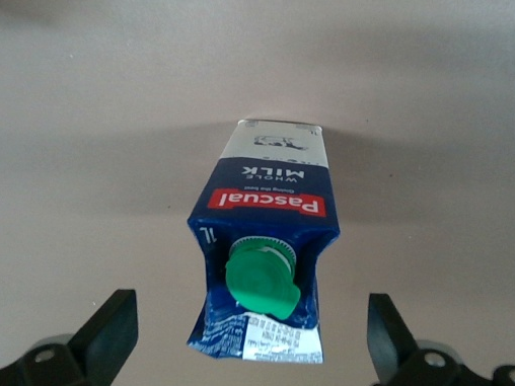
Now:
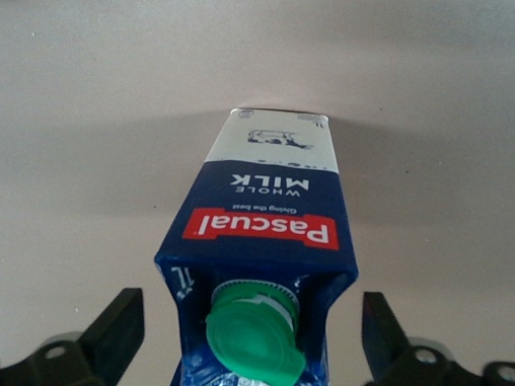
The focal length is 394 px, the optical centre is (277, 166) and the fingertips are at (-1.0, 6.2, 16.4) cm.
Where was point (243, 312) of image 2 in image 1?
[253, 258]
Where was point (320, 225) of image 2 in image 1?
[312, 201]
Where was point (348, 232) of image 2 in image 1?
[333, 205]
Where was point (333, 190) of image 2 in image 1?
[323, 179]
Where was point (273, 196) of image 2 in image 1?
[275, 181]
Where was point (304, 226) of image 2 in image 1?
[300, 201]
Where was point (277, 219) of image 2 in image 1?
[279, 196]
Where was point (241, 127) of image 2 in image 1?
[248, 133]
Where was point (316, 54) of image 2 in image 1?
[312, 74]
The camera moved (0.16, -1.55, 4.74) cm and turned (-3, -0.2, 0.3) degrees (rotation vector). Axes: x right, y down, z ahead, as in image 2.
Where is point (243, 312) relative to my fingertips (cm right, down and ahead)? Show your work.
In image 1: (253, 258)
Lens distortion: small
Without the rotation = (253, 258) rotated by (3, 0.2, -0.3) degrees = (255, 237)
Disparity in y = 237 - 312 = -75 px
Pixels from centre = 237 - 166 = 71 px
Depth = (focal length * move down - pixels from centre * move ahead) / disparity = (394 * (-1.55) - 71 * 4.74) / (-75) = (-610.7 - 336.54) / (-75) = -947.24 / (-75) = 12.6 cm
Right of the camera = (x - centre x) * depth / focal length = (243 - 277) * 12.6 / 394 = -1.1 cm
Down from the camera = (y - centre y) * depth / focal length = (312 - 166) * 12.6 / 394 = 4.7 cm
From the fingertips = (right, down, depth) - fingertips = (-1.1, 4.7, 12.6) - (-1.0, 6.2, 16.4) = (-0.1, -1.5, -3.8) cm
If I closed now, would that point be between the fingertips? no
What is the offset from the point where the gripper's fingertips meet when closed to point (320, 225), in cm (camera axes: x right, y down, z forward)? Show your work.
In image 1: (312, 201)
Lens distortion: small
Without the rotation = (312, 201) rotated by (3, 0.2, -0.3) degrees = (313, 180)
Disparity in y = 180 - 225 = -45 px
Pixels from centre = 180 - 166 = 14 px
Depth = (focal length * move down - pixels from centre * move ahead) / disparity = (394 * (-1.55) - 14 * 4.74) / (-45) = (-610.7 - 66.36) / (-45) = -677.06 / (-45) = 15.0 cm
Right of the camera = (x - centre x) * depth / focal length = (320 - 277) * 15.0 / 394 = 1.6 cm
Down from the camera = (y - centre y) * depth / focal length = (225 - 166) * 15.0 / 394 = 2.2 cm
From the fingertips = (right, down, depth) - fingertips = (1.6, 2.2, 15.0) - (-1.0, 6.2, 16.4) = (2.6, -4.0, -1.4) cm
If I closed now, would that point be between the fingertips? no
